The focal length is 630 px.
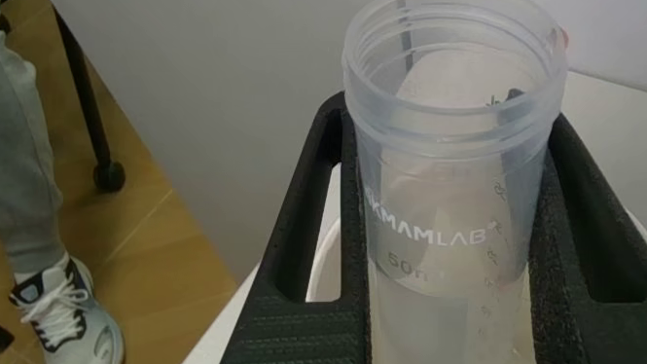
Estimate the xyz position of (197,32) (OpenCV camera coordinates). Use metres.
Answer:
(-0.103, -0.124, 0.522)

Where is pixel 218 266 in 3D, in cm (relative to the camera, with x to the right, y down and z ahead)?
(-19.9, 16.0, 126.2)

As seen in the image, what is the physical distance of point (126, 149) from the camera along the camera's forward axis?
1501mm

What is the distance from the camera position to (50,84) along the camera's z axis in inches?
67.25

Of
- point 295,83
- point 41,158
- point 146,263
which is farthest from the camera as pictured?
point 146,263

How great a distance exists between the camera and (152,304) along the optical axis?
4.075 ft

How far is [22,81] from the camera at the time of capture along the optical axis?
985 mm

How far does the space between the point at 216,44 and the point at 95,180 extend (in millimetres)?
1025

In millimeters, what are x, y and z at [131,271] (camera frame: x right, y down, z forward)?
(-372, 172, 1295)

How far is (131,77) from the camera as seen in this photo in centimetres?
70.3

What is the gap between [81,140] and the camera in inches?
61.27

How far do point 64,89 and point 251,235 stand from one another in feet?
3.346

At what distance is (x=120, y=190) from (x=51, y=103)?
0.407 meters

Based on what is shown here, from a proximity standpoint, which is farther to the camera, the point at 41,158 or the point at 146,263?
the point at 146,263

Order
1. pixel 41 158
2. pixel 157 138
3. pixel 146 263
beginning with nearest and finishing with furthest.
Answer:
pixel 157 138 → pixel 41 158 → pixel 146 263

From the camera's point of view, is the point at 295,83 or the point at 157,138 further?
the point at 157,138

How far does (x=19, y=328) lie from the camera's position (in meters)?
1.270

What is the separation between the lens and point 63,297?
112.5 cm

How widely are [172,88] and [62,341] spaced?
654 millimetres

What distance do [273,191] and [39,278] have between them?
606 mm

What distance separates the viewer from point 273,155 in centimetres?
62.5

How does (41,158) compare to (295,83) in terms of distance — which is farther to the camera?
(41,158)

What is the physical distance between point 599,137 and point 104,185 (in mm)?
1308
